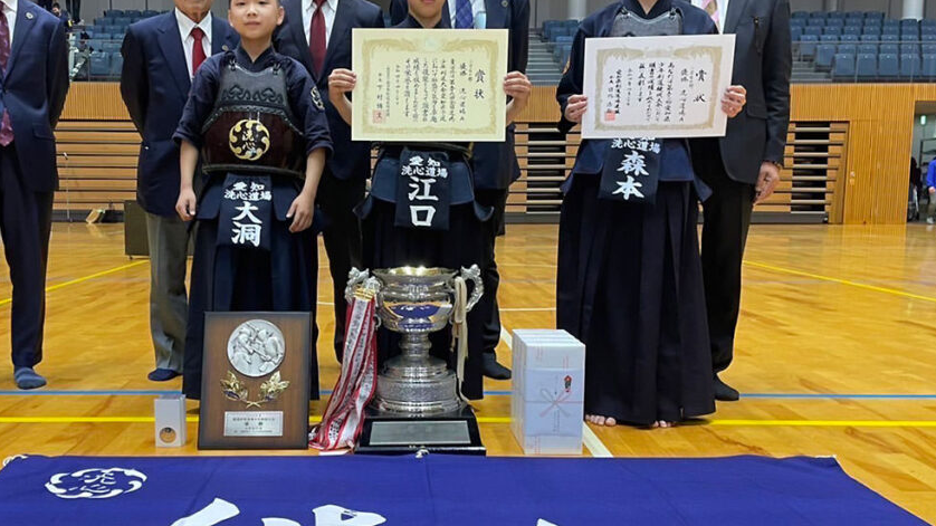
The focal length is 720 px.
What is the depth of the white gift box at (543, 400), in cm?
224.6
